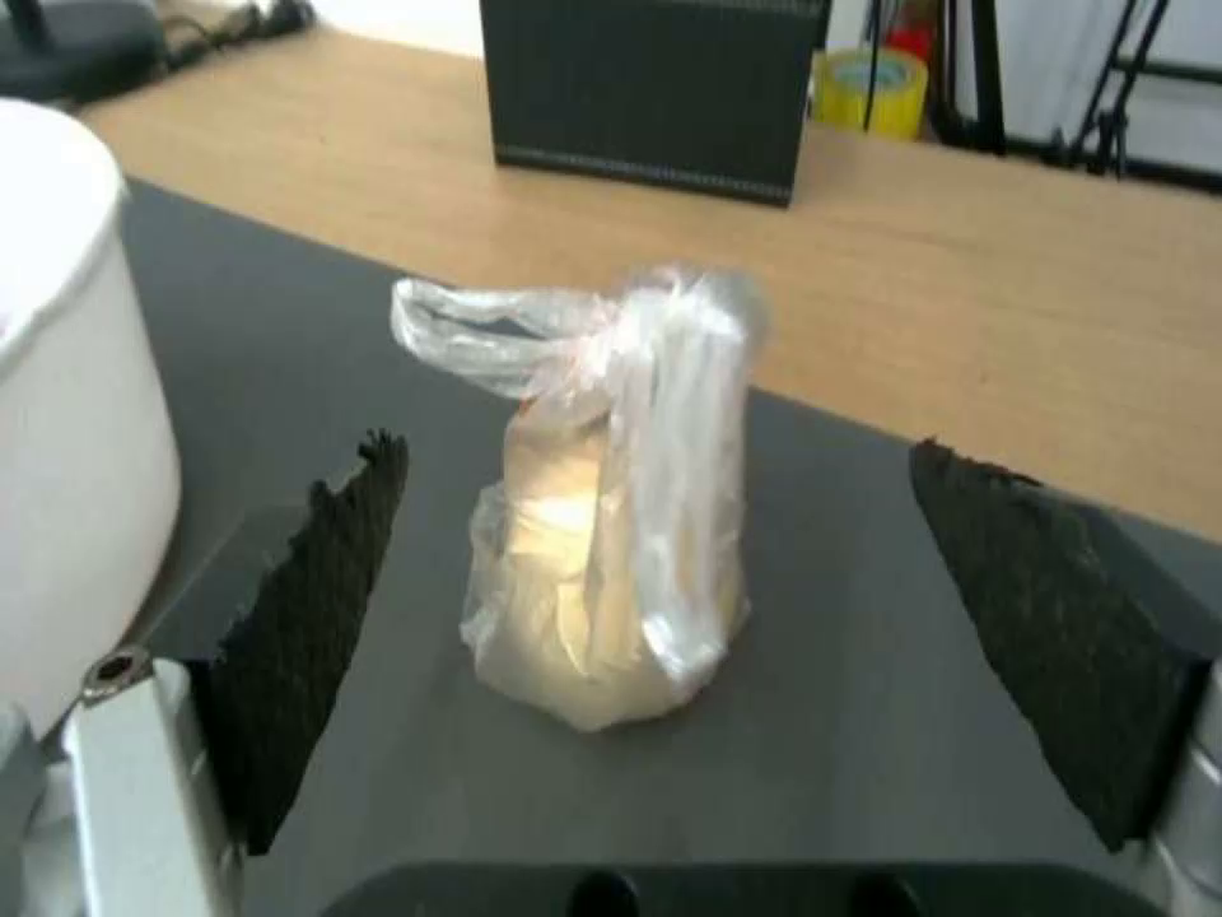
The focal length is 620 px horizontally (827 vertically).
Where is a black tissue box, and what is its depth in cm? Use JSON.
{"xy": [681, 93], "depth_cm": 34.5}
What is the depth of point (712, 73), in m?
0.336
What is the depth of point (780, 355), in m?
0.277
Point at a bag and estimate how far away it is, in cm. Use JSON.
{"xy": [605, 594], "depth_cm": 14.2}
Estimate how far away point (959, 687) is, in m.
0.185
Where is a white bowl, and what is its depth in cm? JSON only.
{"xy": [91, 485], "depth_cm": 17.2}
